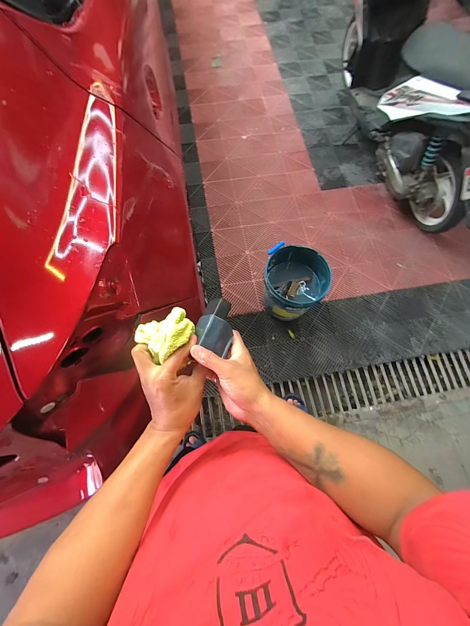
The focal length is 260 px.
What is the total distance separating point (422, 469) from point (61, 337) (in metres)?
1.677

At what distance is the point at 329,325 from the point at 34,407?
1391 millimetres

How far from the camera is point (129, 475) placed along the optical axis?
0.335 m

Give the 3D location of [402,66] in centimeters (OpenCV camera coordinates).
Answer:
(93.2, -137.6, 142.2)

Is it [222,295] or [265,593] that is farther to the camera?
[222,295]

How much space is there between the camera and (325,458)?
33.8 centimetres

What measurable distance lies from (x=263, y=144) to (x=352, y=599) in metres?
2.367

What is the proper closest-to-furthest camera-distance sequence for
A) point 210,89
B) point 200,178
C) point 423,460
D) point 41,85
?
point 41,85
point 423,460
point 200,178
point 210,89

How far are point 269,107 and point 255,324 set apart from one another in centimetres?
186.2

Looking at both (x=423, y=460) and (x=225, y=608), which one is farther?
(x=423, y=460)

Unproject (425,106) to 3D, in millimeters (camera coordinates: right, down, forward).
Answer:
(958, -1042, 1285)

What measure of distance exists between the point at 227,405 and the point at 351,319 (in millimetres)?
1297

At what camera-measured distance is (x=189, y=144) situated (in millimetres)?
1940

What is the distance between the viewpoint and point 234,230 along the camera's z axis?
5.589 feet

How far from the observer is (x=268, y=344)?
1.451m

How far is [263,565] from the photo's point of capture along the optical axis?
226mm

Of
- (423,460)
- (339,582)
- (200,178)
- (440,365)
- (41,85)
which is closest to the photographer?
(339,582)

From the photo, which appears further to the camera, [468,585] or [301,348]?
[301,348]

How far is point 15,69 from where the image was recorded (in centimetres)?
40.5

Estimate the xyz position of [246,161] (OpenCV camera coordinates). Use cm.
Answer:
(8.9, -114.0, 191.9)

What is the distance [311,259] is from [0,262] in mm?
1180

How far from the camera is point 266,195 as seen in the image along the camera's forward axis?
1812 mm

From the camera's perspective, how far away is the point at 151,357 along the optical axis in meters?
0.384
